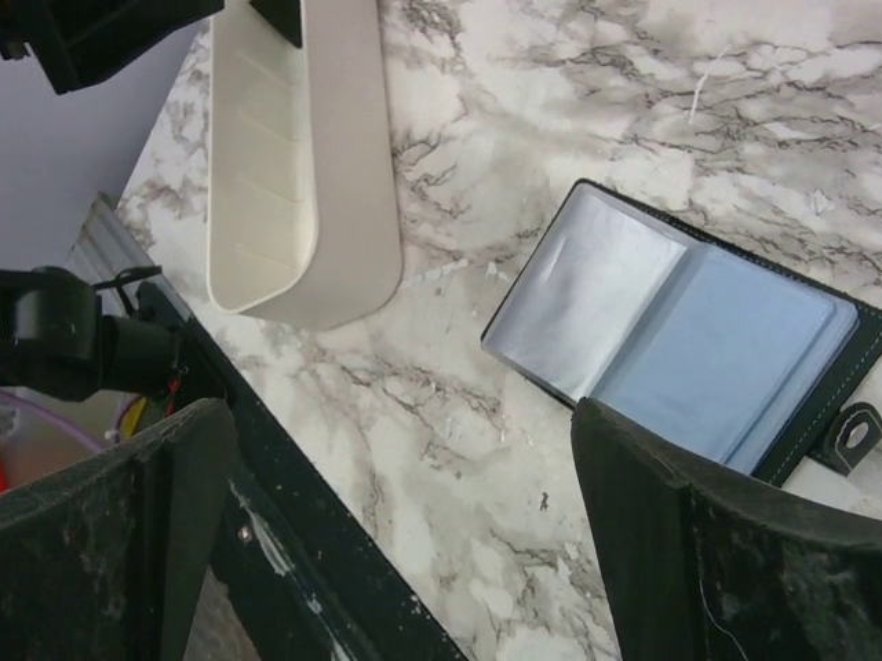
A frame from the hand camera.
Turning the picture 90 degrees anticlockwise into portrait, which half would hold the white tray at (290,178), the top or bottom? Format: JSON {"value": "bottom"}
If you stood in front of the camera looking at it, would the card holder at (732,364) be on your left? Format: JSON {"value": "yes"}
